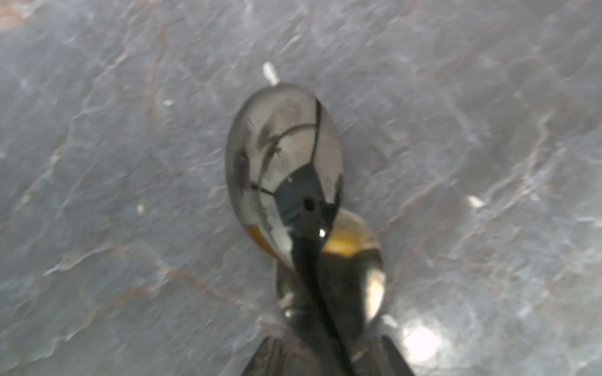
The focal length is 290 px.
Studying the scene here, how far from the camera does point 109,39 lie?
0.11m

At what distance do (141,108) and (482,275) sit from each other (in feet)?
0.43

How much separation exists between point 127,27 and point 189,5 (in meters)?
0.02

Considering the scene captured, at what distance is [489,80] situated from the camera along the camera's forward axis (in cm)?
9.6

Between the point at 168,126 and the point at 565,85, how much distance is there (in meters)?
0.14

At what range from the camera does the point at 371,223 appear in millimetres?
98

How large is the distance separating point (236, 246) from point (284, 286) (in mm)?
21

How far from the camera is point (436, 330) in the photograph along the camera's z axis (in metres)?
0.10

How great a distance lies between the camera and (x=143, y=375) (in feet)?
0.34

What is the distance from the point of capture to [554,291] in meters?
0.09

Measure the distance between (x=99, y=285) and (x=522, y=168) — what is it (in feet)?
0.50

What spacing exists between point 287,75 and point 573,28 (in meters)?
0.10

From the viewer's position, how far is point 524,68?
0.310ft

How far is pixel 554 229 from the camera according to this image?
0.304ft

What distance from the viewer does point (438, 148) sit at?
0.316ft

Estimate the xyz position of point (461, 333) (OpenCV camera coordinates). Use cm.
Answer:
(5.6, 4.7, 9.4)

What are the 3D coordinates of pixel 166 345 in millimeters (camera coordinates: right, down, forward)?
(-45, 50, 102)

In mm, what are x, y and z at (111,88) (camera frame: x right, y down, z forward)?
(-66, -32, 106)
